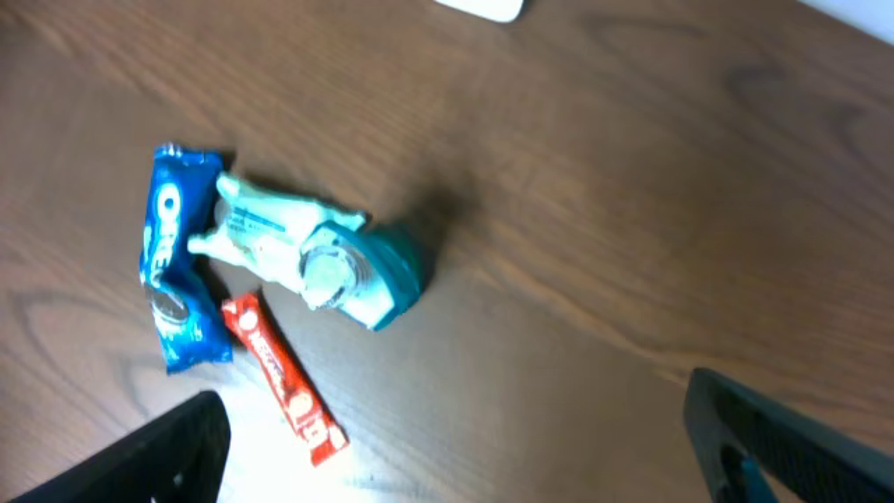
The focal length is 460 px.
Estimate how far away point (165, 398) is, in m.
0.391
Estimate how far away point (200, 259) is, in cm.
39.6
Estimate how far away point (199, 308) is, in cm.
36.6
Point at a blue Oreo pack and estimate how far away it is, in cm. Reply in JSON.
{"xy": [190, 327], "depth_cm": 36.7}
